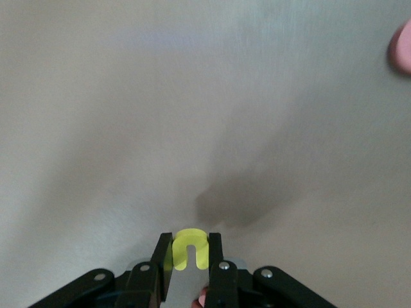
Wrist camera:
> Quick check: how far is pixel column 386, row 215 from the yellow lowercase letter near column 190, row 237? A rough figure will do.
13 cm
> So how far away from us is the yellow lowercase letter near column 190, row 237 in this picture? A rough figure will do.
14 cm
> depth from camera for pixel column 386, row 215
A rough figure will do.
16 cm
